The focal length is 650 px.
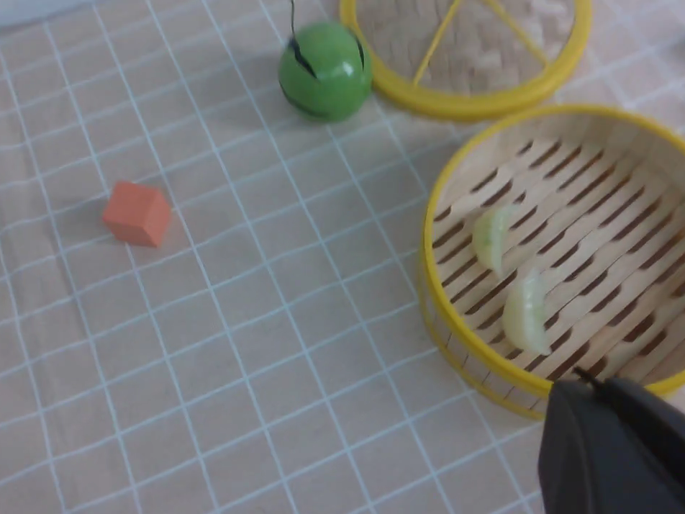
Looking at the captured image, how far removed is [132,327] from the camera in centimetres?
50.8

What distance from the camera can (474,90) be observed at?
0.552 metres

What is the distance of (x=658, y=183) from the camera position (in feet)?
1.606

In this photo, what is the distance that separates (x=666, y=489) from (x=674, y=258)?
0.443m

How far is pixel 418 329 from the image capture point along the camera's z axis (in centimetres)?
49.7

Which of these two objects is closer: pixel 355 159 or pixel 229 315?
pixel 229 315

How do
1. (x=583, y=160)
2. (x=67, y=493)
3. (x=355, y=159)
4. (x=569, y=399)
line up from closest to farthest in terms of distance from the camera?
1. (x=569, y=399)
2. (x=67, y=493)
3. (x=583, y=160)
4. (x=355, y=159)

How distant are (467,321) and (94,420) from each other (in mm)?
282

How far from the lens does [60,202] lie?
1.826 feet

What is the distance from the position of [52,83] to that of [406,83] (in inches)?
12.87

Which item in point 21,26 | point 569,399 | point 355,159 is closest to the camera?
point 569,399

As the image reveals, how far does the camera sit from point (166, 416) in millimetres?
477

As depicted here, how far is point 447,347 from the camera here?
1.535ft

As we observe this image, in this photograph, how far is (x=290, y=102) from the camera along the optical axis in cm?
54.4

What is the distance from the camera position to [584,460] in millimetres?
88

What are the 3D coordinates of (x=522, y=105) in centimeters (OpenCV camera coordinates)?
(15.2, -12.8, 55.4)

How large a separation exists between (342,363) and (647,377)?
0.210 metres

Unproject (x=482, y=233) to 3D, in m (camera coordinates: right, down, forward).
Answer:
(0.103, -0.017, 0.480)

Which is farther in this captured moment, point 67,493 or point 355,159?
point 355,159

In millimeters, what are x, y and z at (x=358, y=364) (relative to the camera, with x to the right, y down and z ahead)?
(12, 81, 488)

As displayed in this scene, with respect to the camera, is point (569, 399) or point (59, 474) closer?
point (569, 399)

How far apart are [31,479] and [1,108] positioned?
13.25 inches

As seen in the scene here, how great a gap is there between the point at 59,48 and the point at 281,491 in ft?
1.508
